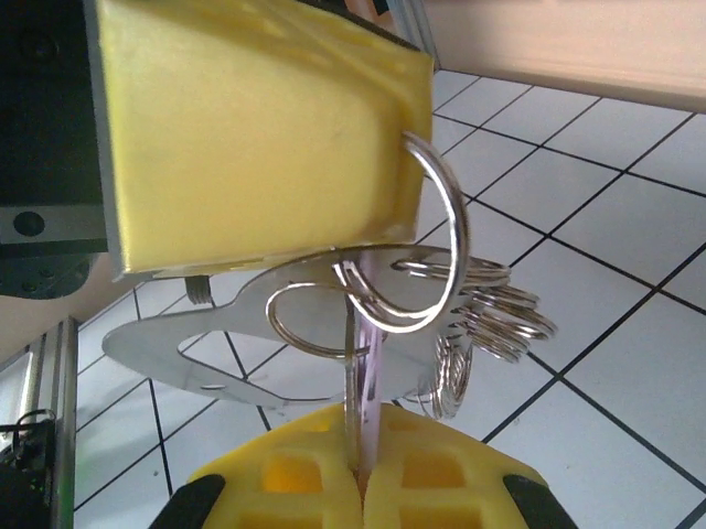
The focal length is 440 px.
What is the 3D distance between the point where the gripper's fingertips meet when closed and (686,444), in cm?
25.5

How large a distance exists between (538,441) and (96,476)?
1.342 feet

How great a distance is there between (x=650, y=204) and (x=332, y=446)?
1.321 feet

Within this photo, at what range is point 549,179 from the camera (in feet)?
1.448

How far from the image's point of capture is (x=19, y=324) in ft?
2.134

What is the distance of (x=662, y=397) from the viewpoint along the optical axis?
27.0 centimetres

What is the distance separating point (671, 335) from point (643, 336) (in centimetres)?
1.6

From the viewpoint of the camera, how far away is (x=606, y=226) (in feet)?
1.224

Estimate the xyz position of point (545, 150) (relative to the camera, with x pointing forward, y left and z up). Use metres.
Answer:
(0.473, -0.210, 0.130)

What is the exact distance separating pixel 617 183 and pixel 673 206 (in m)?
0.054

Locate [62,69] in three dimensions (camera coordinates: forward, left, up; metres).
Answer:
(0.089, 0.060, 0.041)

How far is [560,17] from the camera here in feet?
1.645

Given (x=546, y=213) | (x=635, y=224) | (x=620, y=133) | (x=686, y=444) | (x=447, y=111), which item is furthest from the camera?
(x=447, y=111)

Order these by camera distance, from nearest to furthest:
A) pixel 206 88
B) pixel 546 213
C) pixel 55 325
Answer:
pixel 206 88 < pixel 546 213 < pixel 55 325

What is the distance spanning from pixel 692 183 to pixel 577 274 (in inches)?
5.13

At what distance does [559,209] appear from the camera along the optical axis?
408 millimetres

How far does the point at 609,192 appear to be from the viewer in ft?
1.301

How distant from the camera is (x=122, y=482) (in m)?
0.404

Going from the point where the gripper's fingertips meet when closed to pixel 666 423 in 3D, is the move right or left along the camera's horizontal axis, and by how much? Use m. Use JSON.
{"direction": "right", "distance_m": 0.187}

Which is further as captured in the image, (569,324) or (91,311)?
(91,311)

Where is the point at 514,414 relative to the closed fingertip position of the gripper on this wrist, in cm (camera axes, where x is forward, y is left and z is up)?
(20.7, -11.0, -6.7)

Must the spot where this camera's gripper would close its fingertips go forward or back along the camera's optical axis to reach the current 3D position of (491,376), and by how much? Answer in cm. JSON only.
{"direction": "forward", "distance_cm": 23.3}

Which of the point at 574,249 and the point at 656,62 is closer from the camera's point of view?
the point at 574,249

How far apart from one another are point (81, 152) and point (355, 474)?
0.289ft

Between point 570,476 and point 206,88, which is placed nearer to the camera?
point 206,88

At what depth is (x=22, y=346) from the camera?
666 millimetres

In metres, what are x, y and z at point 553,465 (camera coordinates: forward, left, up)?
(0.269, -0.125, -0.123)
